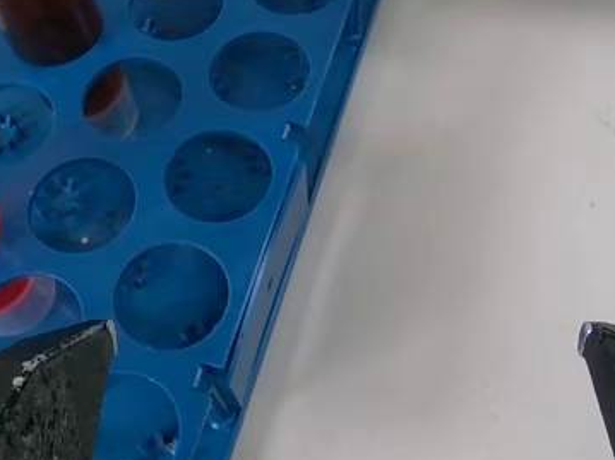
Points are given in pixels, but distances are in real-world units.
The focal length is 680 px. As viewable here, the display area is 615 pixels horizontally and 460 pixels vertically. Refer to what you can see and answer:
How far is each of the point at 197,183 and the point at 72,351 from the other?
10.2cm

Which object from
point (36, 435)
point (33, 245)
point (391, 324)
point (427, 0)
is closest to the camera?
point (36, 435)

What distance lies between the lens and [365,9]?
251 mm

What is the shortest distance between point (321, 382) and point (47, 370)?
0.125 meters

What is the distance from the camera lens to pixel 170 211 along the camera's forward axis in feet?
0.545

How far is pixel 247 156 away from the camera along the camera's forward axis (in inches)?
7.14

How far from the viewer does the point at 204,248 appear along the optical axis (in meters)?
0.162

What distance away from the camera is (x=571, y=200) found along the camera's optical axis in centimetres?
21.6

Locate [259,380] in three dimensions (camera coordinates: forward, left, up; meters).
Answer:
(0.192, 0.014, -0.044)

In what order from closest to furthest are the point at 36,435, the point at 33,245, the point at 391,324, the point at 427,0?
the point at 36,435 → the point at 33,245 → the point at 391,324 → the point at 427,0

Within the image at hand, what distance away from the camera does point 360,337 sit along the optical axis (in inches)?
7.78

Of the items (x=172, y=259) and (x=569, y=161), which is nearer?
(x=172, y=259)

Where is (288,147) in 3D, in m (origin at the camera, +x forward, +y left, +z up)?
(0.175, 0.005, 0.021)

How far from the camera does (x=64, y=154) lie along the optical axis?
17.5 cm

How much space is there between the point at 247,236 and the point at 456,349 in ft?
0.241

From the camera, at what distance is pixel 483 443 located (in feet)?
0.596

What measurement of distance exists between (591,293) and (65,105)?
0.521 ft

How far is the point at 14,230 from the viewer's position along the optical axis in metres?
0.165

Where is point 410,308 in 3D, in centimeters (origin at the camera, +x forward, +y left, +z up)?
(20.1, -3.0, -2.4)

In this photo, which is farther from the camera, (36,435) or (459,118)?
(459,118)

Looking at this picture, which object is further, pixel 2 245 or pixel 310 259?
pixel 310 259

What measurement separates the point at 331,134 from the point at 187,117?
63mm

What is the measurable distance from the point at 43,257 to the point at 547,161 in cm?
15.7
